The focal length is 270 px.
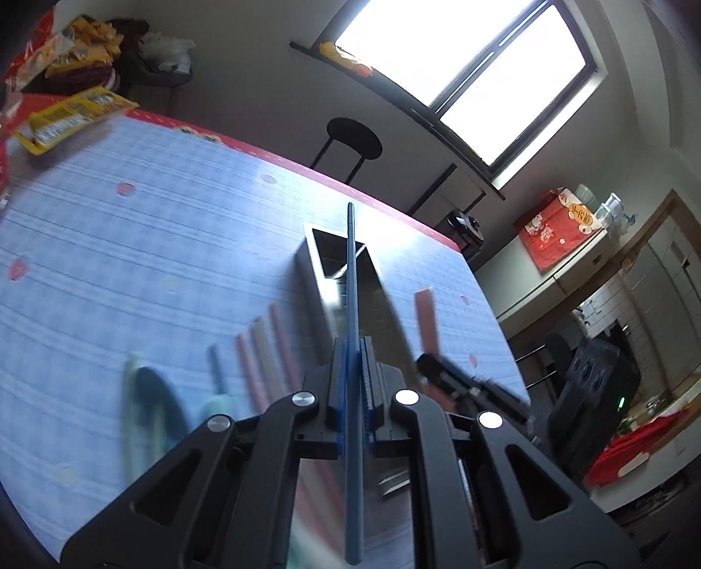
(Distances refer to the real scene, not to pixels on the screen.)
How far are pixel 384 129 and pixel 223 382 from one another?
1.25 metres

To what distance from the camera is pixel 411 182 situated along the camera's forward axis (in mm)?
1397

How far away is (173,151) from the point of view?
29.8 centimetres

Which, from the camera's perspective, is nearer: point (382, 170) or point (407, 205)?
point (382, 170)

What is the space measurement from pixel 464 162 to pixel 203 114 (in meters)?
1.36

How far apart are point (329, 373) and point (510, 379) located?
20.68 inches

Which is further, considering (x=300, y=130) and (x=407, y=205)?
(x=407, y=205)

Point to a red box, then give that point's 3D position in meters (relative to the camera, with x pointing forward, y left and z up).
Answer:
(557, 228), at (1.406, -1.393, 0.356)

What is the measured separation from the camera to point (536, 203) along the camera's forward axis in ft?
5.20

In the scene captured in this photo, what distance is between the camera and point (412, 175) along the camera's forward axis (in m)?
1.36

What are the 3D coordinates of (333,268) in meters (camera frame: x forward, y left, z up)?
(0.349, 0.022, 0.017)

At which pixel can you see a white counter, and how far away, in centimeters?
[565, 267], 133.1 centimeters

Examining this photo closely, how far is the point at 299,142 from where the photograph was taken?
3.549 feet

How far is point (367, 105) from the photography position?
101.2 cm

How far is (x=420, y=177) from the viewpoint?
54.17 inches

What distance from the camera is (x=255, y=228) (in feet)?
1.02

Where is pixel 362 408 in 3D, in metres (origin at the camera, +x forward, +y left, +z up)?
(0.094, -0.004, -0.048)

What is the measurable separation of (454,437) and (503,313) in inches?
74.67

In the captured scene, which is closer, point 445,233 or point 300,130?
point 300,130
